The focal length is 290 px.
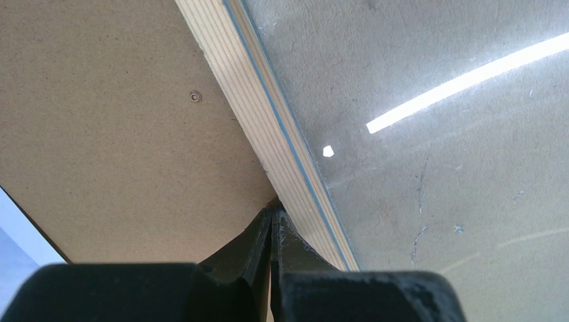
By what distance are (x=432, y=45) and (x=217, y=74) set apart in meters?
0.09

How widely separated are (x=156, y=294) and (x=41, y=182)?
15.1cm

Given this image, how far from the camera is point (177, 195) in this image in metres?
0.15

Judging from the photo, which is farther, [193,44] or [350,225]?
[350,225]

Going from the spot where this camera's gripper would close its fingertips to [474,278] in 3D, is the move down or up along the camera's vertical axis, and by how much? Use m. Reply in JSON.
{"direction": "down", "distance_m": 0.050}

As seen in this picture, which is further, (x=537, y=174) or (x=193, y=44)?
(x=537, y=174)

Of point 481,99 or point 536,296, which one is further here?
point 536,296

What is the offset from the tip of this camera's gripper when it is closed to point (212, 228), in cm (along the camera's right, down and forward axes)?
(-3.4, 1.0, 0.9)

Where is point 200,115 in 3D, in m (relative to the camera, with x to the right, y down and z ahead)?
(-0.039, -0.022, 0.128)

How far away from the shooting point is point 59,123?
0.13 metres

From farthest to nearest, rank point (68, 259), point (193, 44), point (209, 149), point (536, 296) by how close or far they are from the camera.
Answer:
1. point (536, 296)
2. point (68, 259)
3. point (209, 149)
4. point (193, 44)

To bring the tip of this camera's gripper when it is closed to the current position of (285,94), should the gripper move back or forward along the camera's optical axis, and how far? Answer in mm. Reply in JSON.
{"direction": "back", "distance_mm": 24}

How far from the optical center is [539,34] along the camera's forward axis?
0.12 meters

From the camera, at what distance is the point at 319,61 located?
0.12m

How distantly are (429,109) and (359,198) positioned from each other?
5.6 cm

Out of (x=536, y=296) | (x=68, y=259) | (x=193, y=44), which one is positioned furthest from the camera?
(x=536, y=296)

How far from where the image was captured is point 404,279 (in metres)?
0.03

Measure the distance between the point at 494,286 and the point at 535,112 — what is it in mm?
123

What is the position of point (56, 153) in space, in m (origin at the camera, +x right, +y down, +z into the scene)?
(-0.108, -0.005, 0.132)

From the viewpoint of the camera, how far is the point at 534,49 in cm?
12.4

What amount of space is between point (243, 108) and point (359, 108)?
55 mm

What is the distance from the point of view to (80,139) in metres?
0.13

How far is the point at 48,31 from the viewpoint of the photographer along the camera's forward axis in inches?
4.32

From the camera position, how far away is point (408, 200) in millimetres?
157

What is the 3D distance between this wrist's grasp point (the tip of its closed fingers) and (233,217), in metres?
0.02

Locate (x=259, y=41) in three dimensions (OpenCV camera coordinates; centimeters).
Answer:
(-1.1, -4.7, 11.0)

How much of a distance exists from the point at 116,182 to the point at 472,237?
20.1 cm
